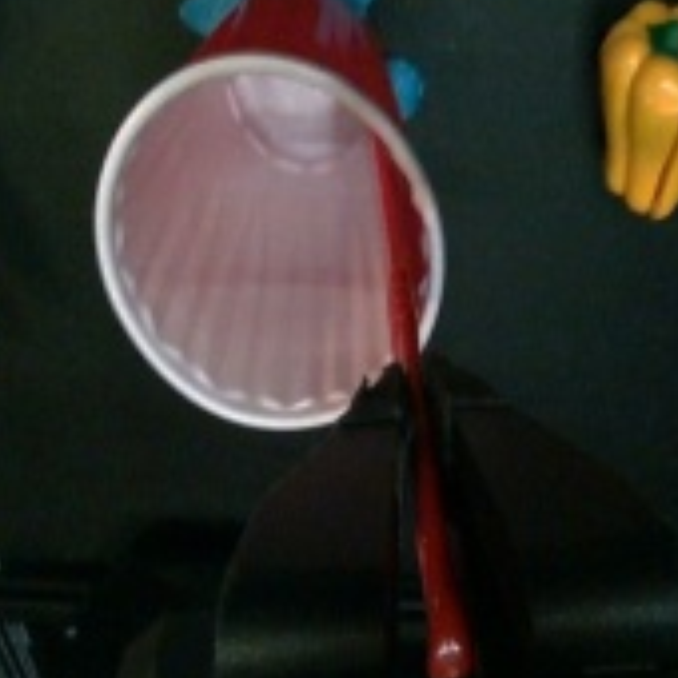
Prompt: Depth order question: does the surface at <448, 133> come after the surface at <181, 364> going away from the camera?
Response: yes

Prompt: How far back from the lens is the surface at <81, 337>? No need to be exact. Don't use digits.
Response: thirty-five centimetres

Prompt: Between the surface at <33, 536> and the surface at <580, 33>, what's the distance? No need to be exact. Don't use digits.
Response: forty-one centimetres

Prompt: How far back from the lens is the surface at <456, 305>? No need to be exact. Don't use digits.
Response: thirty-two centimetres

